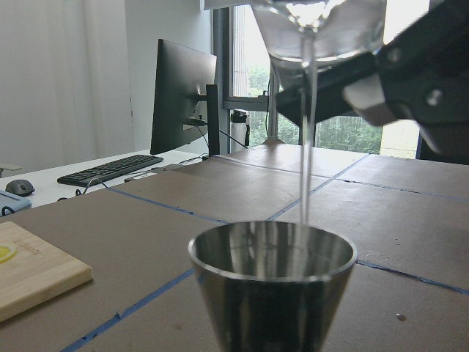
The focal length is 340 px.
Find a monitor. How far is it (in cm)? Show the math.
Position in the image: (183, 119)
Edges: (185, 143), (186, 46)
Span in pixels = √((186 − 185)² + (143 − 46)²) = 97 px
Real span ≈ 31.1 cm
Depth = focal length × real span / span in pixels = 340 × 31.1 / 97 = 109.0 cm
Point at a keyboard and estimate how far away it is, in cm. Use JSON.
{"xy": [114, 169], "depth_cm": 129.4}
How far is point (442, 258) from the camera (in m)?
0.486
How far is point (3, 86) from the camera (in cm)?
227.0
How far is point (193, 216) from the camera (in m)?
0.628
